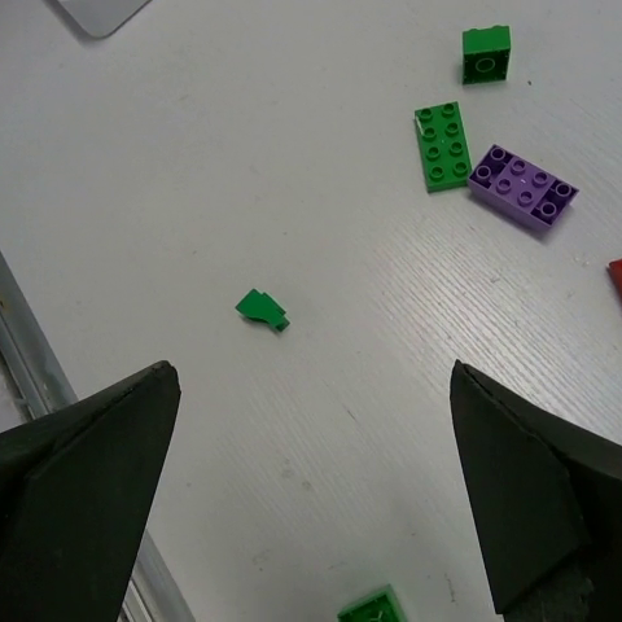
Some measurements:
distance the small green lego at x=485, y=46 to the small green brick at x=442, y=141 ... 6.9 centimetres
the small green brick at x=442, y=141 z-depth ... 35.6 centimetres
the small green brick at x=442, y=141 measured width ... 3.2 centimetres
